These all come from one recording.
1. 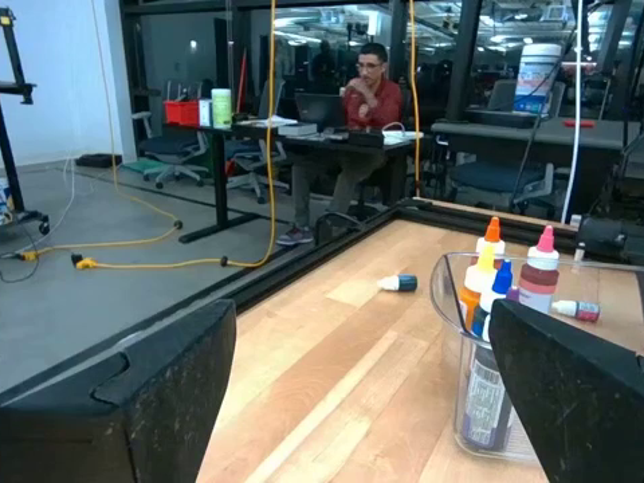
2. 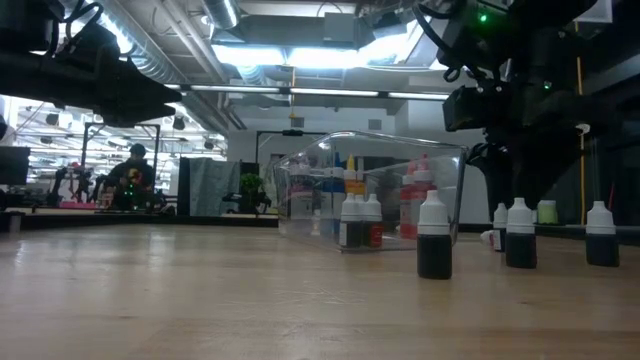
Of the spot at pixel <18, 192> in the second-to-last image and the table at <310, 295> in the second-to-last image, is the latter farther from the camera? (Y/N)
N

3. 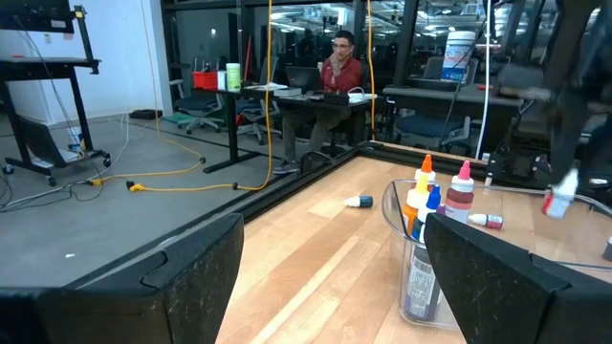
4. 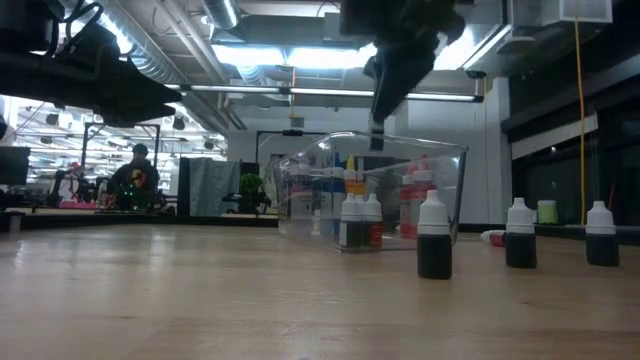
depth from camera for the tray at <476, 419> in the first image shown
0.30 m

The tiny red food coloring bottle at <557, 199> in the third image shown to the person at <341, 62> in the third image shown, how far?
2.34 m

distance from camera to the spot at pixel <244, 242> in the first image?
3.06 m

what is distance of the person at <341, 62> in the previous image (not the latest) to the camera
2.46 m

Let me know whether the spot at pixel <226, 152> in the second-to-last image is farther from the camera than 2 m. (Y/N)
Y

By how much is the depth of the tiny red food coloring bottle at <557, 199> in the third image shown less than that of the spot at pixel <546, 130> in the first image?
0.73 m

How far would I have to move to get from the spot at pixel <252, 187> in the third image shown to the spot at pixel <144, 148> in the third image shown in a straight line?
1.72 m

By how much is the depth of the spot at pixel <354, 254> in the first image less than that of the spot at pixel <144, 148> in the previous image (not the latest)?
2.92 m

